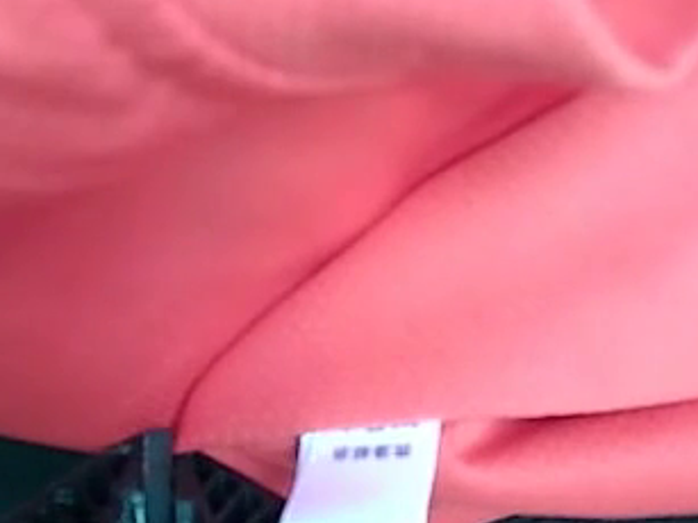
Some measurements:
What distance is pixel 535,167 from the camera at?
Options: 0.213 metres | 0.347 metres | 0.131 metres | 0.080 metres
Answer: 0.131 metres
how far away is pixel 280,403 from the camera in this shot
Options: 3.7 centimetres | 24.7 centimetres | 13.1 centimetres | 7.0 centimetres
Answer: 13.1 centimetres
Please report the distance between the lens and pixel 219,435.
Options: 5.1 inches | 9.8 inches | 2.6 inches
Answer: 5.1 inches
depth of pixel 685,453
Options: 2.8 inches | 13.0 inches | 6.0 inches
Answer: 6.0 inches
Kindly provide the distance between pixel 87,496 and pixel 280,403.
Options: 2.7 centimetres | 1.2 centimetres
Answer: 2.7 centimetres
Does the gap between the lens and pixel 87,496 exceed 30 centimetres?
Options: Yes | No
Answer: No
